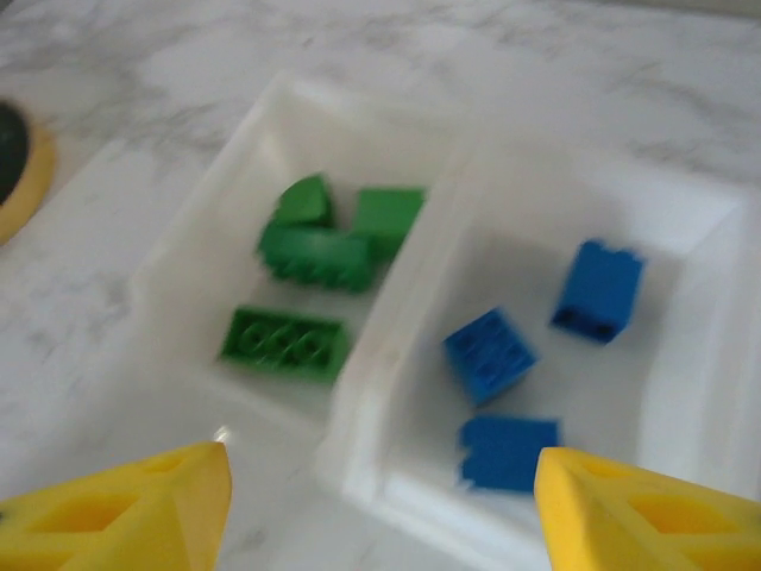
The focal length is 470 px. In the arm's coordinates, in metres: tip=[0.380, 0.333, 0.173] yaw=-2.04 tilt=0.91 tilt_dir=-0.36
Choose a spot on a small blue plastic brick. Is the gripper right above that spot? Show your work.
Small blue plastic brick: pixel (488, 351)
Going straight down, the gripper lands at: (420, 499)
Error right in the picture ≈ 0.033 m
Error up in the picture ≈ 0.063 m
Picture right, in the arm's axes = (cos(yaw), sin(yaw)) = (cos(-2.04), sin(-2.04)) = (-0.452, -0.892)
Picture up, in the arm's axes = (-sin(yaw), cos(yaw)) = (0.892, -0.452)
Move = error right × picture right + error up × picture up = 0.033 × (-0.452, -0.892) + 0.063 × (0.892, -0.452) = (0.041, -0.058) m
Goal = tip + move = (0.380, 0.333) + (0.041, -0.058) = (0.421, 0.275) m
Length of the move = √(0.041² + (-0.058)²) = 0.071 m
Lined up (within 0.02 m)? 0.071 ≥ 0.02, so no
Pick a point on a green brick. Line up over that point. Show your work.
Green brick: pixel (304, 202)
Going straight down, the gripper lands at: (420, 499)
Error right in the picture ≈ -0.063 m
Error up in the picture ≈ 0.159 m
Picture right, in the arm's axes = (cos(yaw), sin(yaw)) = (cos(-2.04), sin(-2.04)) = (-0.452, -0.892)
Picture up, in the arm's axes = (-sin(yaw), cos(yaw)) = (0.892, -0.452)
Move = error right × picture right + error up × picture up = -0.063 × (-0.452, -0.892) + 0.159 × (0.892, -0.452) = (0.170, -0.016) m
Goal = tip + move = (0.380, 0.333) + (0.170, -0.016) = (0.550, 0.317) m
Length of the move = √(0.170² + (-0.016)²) = 0.171 m
Lined up already (within 0.02 m)? 0.171 ≥ 0.02, so no
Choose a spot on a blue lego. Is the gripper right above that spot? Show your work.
Blue lego: pixel (503, 445)
Going straight down, the gripper lands at: (420, 499)
Error right in the picture ≈ 0.037 m
Error up in the picture ≈ 0.023 m
Picture right, in the arm's axes = (cos(yaw), sin(yaw)) = (cos(-2.04), sin(-2.04)) = (-0.452, -0.892)
Picture up, in the arm's axes = (-sin(yaw), cos(yaw)) = (0.892, -0.452)
Move = error right × picture right + error up × picture up = 0.037 × (-0.452, -0.892) + 0.023 × (0.892, -0.452) = (0.004, -0.043) m
Goal = tip + move = (0.380, 0.333) + (0.004, -0.043) = (0.384, 0.290) m
Length of the move = √(0.004² + (-0.043)²) = 0.043 m
Lined up (within 0.02 m)? 0.043 ≥ 0.02, so no
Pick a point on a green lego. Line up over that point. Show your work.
Green lego: pixel (287, 344)
Going straight down, the gripper lands at: (420, 499)
Error right in the picture ≈ -0.072 m
Error up in the picture ≈ 0.079 m
Picture right, in the arm's axes = (cos(yaw), sin(yaw)) = (cos(-2.04), sin(-2.04)) = (-0.452, -0.892)
Picture up, in the arm's axes = (-sin(yaw), cos(yaw)) = (0.892, -0.452)
Move = error right × picture right + error up × picture up = -0.072 × (-0.452, -0.892) + 0.079 × (0.892, -0.452) = (0.103, 0.029) m
Goal = tip + move = (0.380, 0.333) + (0.103, 0.029) = (0.483, 0.362) m
Length of the move = √(0.103² + 0.029²) = 0.107 m
Lined up already (within 0.02 m)? 0.107 ≥ 0.02, so no
